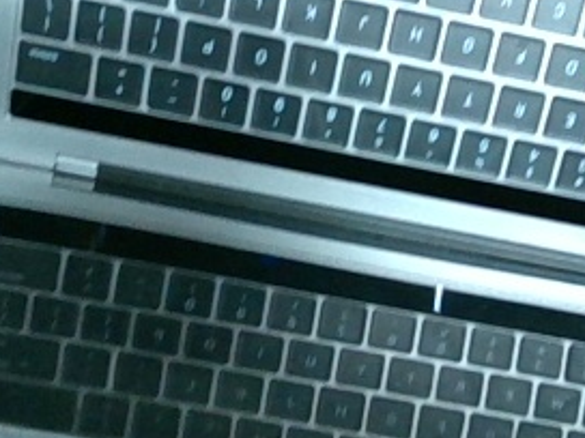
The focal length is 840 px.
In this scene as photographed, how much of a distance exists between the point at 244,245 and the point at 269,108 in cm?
6.6

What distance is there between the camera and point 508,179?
30.1 centimetres

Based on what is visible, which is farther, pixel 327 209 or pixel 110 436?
pixel 327 209

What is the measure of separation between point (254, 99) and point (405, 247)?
0.245 feet

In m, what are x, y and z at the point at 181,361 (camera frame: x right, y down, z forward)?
(-0.021, 0.026, 0.160)

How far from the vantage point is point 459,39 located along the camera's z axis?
0.285m

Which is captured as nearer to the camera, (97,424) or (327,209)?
(97,424)

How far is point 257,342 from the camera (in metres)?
0.175

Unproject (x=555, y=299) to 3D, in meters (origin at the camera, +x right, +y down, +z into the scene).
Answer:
(0.083, 0.025, 0.259)

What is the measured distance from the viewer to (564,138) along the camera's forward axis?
0.295 m

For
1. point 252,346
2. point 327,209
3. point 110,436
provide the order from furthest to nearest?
point 327,209
point 252,346
point 110,436

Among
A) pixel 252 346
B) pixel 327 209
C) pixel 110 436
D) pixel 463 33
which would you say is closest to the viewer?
pixel 110 436

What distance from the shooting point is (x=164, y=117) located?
301 millimetres

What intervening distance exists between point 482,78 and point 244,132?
0.087 metres

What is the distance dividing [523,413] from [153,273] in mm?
93

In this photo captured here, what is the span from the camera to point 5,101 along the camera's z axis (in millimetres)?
302

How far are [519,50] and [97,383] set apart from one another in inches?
7.87

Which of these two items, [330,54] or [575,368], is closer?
[330,54]

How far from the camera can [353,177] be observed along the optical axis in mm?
303

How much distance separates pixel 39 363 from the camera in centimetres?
14.7

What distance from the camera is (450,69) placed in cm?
28.8

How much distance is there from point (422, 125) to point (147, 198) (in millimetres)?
101

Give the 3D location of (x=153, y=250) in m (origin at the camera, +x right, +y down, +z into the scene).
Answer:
(-0.037, 0.008, 0.228)
